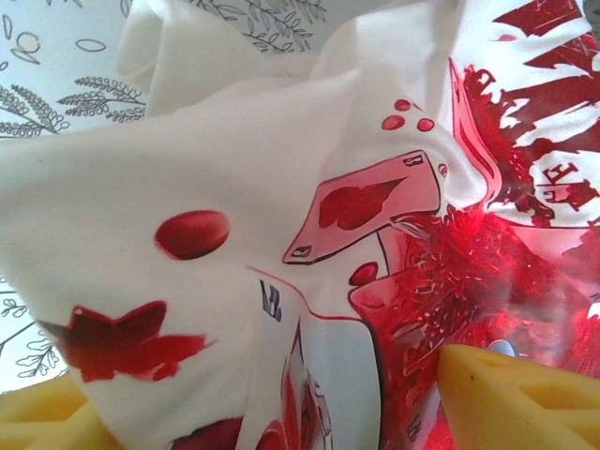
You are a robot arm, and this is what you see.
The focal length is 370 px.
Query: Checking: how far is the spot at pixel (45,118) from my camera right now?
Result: Estimated at 109 mm.
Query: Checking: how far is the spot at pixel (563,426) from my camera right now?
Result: Estimated at 57 mm.
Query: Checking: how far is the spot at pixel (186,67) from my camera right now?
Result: Estimated at 116 mm.
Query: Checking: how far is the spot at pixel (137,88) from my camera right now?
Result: Estimated at 117 mm.
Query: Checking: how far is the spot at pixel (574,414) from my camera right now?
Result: Estimated at 60 mm.
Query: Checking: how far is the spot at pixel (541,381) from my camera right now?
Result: Estimated at 71 mm.
